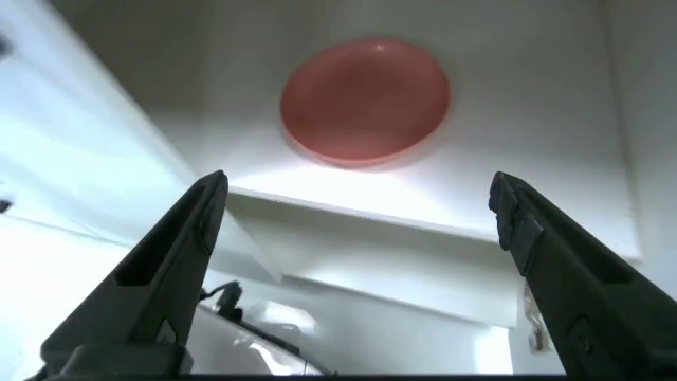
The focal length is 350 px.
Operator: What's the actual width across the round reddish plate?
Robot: 5.9 in.
